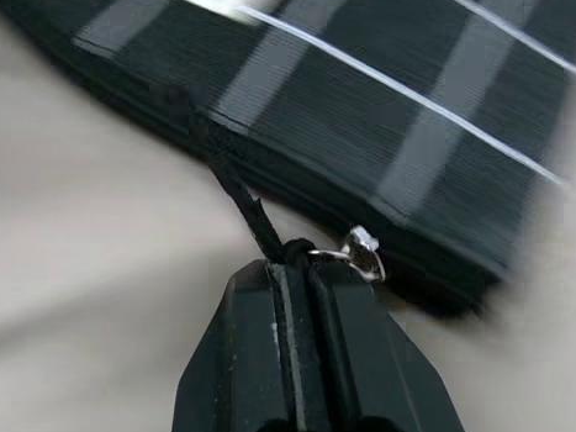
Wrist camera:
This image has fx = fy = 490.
Tell me the distance from the viewpoint to the point at column 389, row 100.
a: 5.4 centimetres
b: 11.7 centimetres
b
closer to camera: the point at column 121, row 301 or the point at column 373, row 314?
a: the point at column 373, row 314
b: the point at column 121, row 301
a
I'd like to know the distance between the point at column 373, row 314 and the point at column 389, row 100.
a: 4.1 centimetres
b: 9.6 centimetres
c: 6.3 centimetres
c
